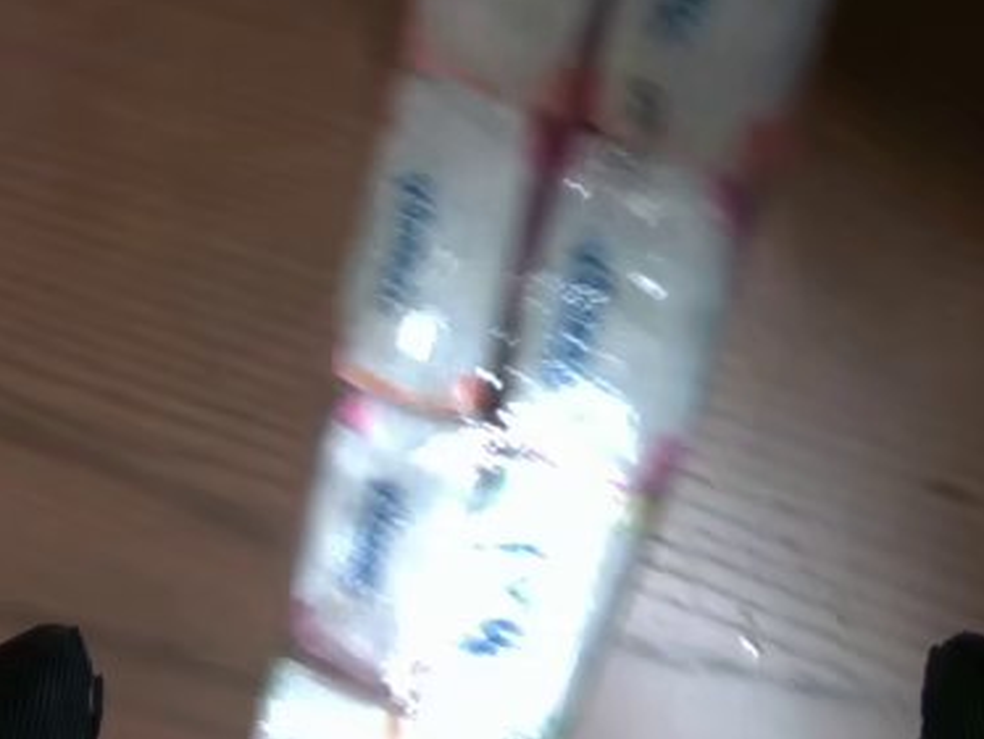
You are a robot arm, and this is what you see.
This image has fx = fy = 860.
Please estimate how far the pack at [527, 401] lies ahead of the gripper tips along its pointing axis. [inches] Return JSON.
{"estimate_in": 2.3}
